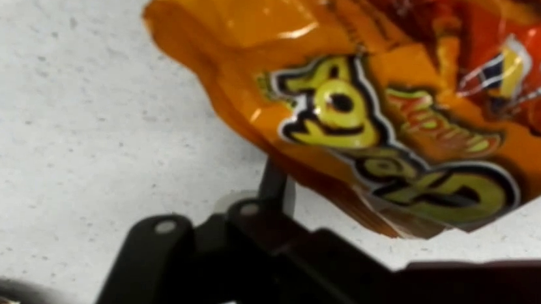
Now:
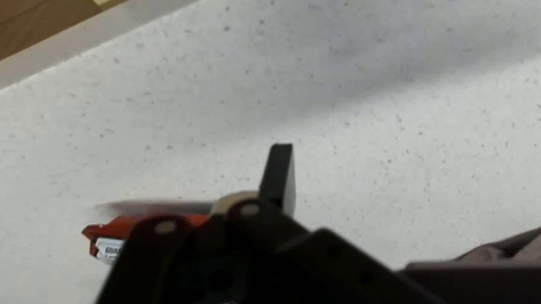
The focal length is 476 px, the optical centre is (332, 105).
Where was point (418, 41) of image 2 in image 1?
hidden
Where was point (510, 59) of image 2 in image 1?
hidden
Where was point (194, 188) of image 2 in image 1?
out of view
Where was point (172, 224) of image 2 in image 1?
on the gripper
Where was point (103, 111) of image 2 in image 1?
out of view
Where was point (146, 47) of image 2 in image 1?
out of view
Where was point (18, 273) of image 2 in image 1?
out of view
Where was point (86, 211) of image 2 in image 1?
out of view
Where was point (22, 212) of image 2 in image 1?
out of view
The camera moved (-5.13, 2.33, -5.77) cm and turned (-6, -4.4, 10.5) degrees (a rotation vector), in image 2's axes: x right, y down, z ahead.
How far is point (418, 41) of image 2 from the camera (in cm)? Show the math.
Match in image 1: hidden, so can't triangulate
Depth by eye ~ 22.5 cm
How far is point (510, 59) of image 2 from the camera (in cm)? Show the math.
Match in image 1: hidden, so can't triangulate
Depth by eye ~ 23.4 cm
